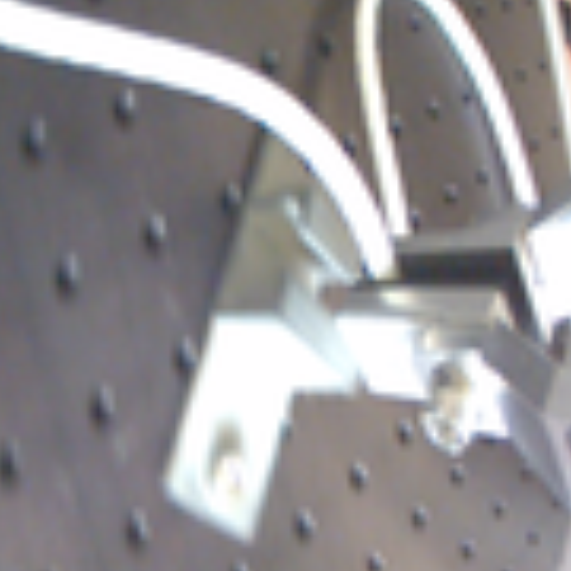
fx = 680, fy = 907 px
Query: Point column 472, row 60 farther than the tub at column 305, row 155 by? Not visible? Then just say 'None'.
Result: None
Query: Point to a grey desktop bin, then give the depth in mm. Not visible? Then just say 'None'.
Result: None
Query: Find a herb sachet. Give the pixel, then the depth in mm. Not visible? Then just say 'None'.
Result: None
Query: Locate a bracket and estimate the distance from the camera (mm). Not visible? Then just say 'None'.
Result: column 256, row 415, 175 mm
